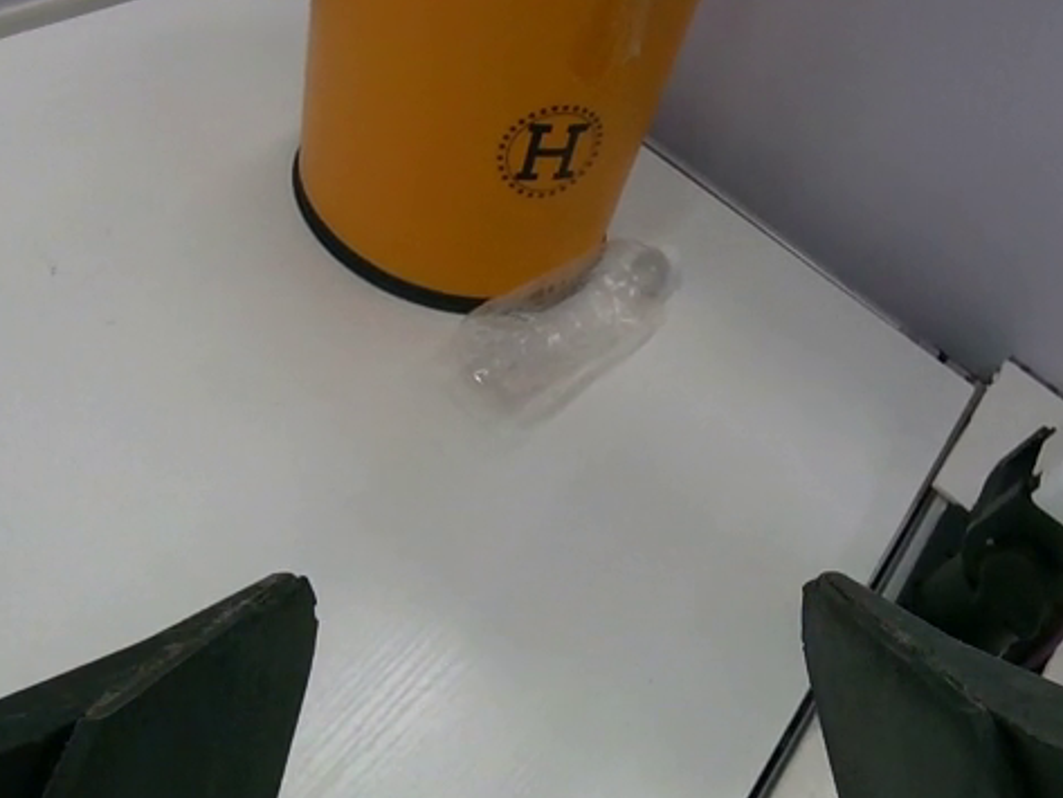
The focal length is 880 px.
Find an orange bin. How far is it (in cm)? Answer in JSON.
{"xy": [488, 70], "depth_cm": 46.0}
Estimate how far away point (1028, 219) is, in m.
0.688
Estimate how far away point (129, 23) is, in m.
0.649
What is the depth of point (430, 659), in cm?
46.0
